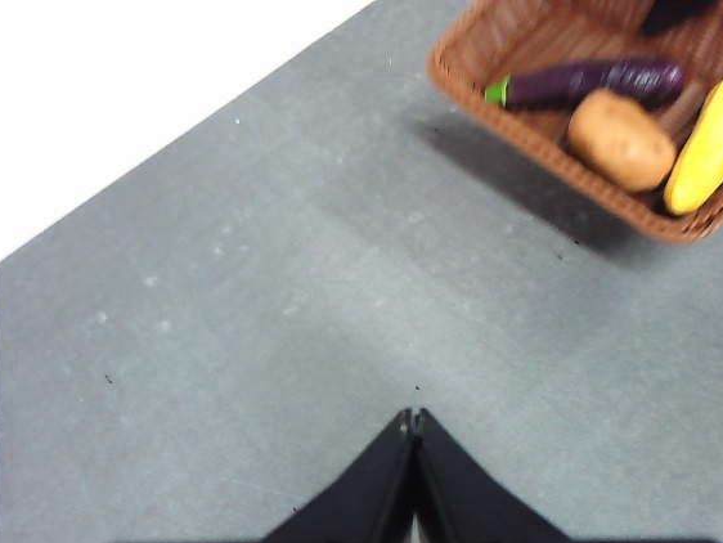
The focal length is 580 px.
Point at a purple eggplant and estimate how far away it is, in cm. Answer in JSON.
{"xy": [651, 80], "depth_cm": 50.4}
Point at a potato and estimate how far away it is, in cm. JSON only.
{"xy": [616, 138], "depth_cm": 47.4}
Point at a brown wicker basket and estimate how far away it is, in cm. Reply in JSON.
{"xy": [499, 37], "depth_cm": 58.5}
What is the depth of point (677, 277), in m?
0.534
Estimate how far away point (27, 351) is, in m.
0.651
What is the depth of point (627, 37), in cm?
58.0
